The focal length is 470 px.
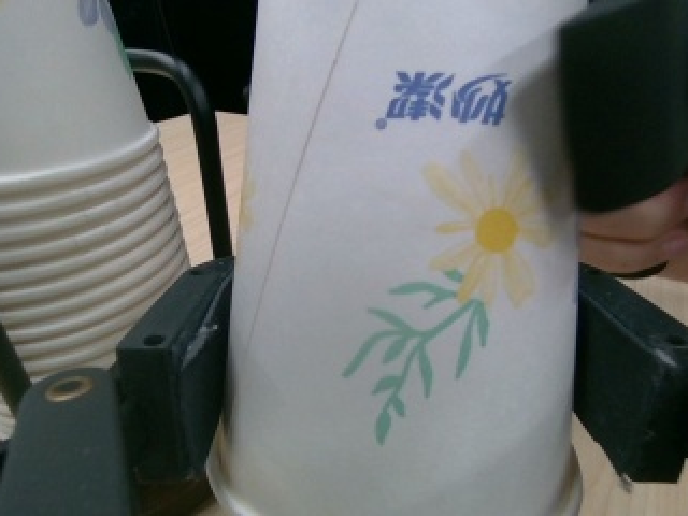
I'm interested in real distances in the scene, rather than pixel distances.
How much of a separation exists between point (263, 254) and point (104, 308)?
0.080m

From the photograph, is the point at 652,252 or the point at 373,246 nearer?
the point at 373,246

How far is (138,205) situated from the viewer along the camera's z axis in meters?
0.124

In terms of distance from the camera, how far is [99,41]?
11.0 centimetres

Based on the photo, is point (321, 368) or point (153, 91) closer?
point (321, 368)

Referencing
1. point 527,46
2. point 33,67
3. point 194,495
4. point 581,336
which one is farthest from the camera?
point 194,495

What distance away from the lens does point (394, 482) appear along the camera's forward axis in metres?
0.060

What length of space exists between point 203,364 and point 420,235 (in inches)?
1.40

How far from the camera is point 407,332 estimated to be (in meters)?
0.057

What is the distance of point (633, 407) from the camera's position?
0.204ft

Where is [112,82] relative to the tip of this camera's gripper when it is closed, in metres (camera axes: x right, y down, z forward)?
(-0.066, -0.051, 0.000)

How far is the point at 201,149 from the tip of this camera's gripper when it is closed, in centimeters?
6.6

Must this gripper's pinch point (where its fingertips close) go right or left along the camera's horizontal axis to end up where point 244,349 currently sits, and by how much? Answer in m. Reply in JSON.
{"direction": "left", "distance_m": 0.024}

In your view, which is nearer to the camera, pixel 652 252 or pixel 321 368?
pixel 321 368

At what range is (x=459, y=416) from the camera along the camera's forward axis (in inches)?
2.32

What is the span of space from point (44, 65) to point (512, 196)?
10.1 centimetres

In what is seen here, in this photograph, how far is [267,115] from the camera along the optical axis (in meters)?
0.062

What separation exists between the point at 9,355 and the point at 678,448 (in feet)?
0.423

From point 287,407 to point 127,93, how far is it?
9.8 cm

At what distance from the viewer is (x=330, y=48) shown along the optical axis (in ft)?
0.182

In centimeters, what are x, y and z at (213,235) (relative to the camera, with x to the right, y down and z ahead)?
(-4.1, -0.7, 14.6)

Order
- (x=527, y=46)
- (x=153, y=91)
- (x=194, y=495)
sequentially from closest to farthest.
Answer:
(x=527, y=46), (x=194, y=495), (x=153, y=91)

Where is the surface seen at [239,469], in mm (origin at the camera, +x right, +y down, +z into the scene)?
(-16, 32, 71)

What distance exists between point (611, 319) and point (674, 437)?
17 mm

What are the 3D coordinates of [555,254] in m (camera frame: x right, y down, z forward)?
(0.028, 0.000, 0.061)

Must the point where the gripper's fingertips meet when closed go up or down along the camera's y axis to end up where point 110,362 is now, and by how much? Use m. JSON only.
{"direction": "down", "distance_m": 0.021}

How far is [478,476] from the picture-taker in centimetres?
6.0
